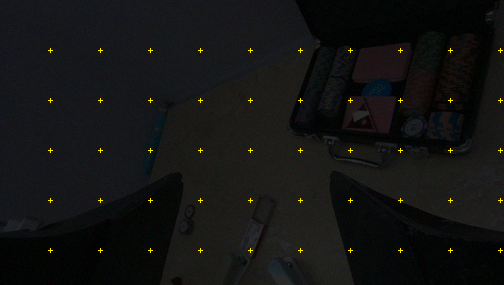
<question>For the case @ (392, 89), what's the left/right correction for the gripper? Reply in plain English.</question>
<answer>Roughly 23.6 centimetres to the right for the case @ (392, 89).</answer>
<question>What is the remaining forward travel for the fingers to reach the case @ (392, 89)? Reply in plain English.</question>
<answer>29.1 centimetres along the approach axis.</answer>
